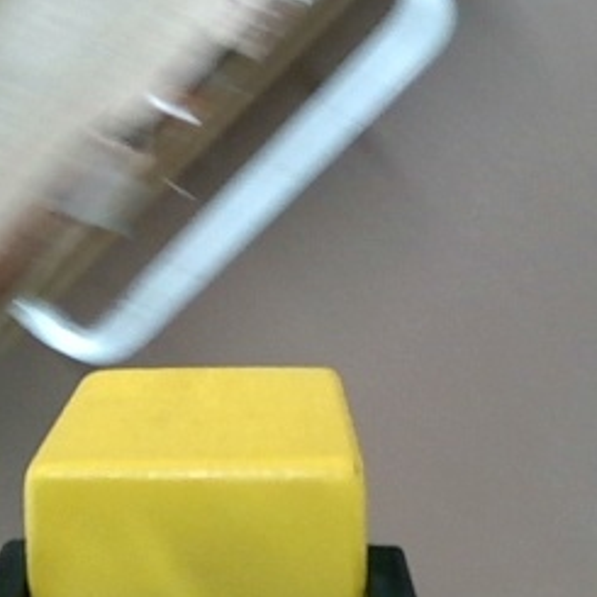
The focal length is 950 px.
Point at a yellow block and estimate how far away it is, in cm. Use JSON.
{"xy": [198, 529], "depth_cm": 13.7}
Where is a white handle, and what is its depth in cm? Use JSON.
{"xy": [408, 37], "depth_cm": 28.2}
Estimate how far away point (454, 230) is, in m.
0.445
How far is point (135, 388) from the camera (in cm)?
17.3
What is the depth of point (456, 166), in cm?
44.3
